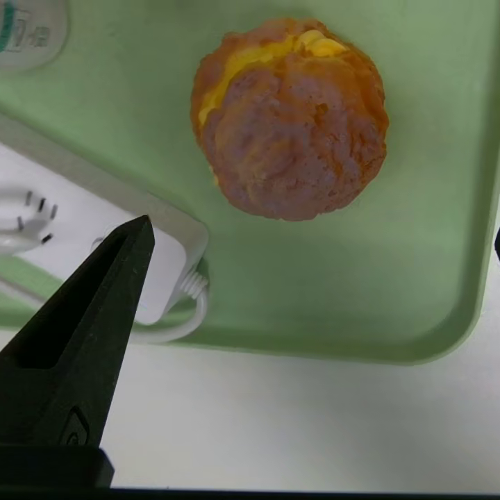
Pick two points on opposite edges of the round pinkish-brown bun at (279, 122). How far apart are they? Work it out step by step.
Actual span: about 6.8 cm
Endpoints: (200, 148), (383, 89)
Apparent span = sqrt((383 - 200)^2 + (148 - 89)^2) = 192 px
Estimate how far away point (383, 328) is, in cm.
22.5
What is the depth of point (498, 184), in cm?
18.9
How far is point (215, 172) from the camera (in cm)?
16.6
